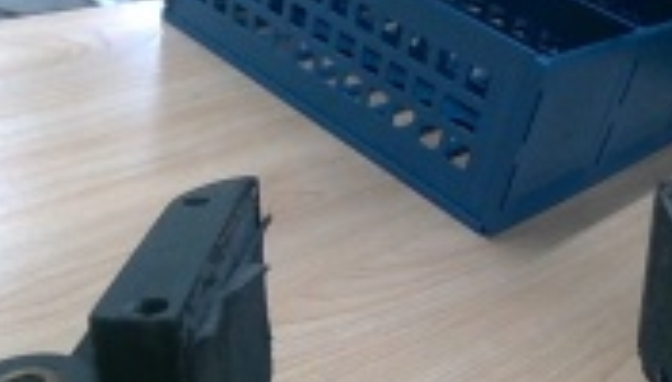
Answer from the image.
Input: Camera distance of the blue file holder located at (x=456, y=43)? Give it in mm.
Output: Approximately 360 millimetres.
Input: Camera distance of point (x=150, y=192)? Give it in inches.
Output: Its depth is about 14.3 inches.
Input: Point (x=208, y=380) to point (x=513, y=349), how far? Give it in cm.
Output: It's about 25.1 centimetres.
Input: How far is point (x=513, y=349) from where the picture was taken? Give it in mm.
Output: That's 314 millimetres.
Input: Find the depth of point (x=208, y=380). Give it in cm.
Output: Approximately 8.1 centimetres.
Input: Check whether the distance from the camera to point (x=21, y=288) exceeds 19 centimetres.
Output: Yes.
